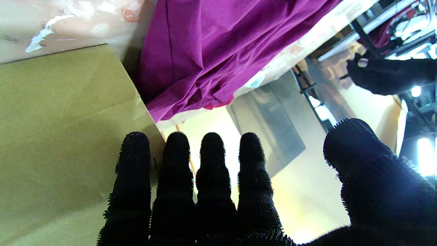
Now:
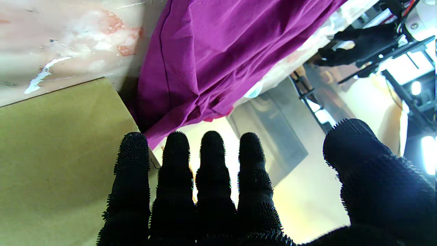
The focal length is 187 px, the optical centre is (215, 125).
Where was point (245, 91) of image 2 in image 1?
[247, 79]
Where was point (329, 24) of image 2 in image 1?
[336, 14]
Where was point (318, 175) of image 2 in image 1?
[314, 169]
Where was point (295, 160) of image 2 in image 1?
[293, 153]
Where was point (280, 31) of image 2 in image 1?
[287, 13]
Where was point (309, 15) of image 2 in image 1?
[316, 0]
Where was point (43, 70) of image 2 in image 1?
[45, 27]
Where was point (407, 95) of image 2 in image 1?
[408, 94]
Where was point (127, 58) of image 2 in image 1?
[131, 25]
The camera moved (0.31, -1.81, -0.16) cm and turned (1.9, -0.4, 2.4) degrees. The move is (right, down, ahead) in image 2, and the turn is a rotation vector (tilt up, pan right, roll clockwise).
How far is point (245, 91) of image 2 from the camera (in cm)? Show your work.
Same point in image 1: (247, 79)
Lens distortion: small
Corrected for the turn = (247, 79) rotated by (-1.9, 0.4, -2.4) degrees = (246, 84)
Parallax in y = 84 - 91 = -7 px, too small to triangulate
Estimated depth: about 50.4 cm
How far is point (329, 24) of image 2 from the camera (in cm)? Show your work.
Same point in image 1: (336, 14)
Lens distortion: small
Corrected for the turn = (336, 14) rotated by (-1.9, 0.4, -2.4) degrees = (331, 17)
Parallax in y = 17 - 24 = -7 px, too small to triangulate
Estimated depth: about 50.2 cm
